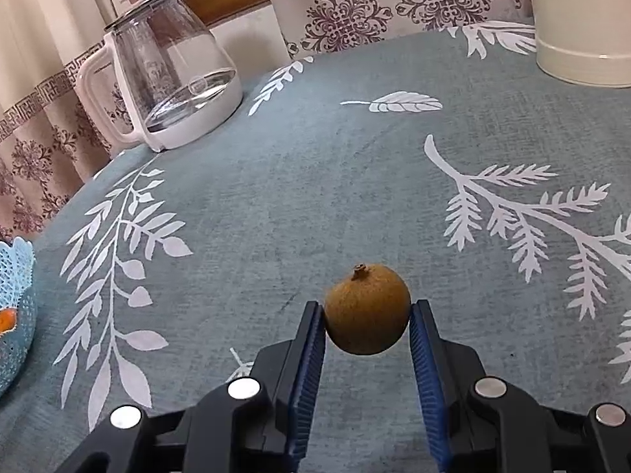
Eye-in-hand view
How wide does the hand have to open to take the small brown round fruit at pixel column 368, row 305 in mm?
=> 28 mm
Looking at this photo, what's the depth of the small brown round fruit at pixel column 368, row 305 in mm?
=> 115 mm
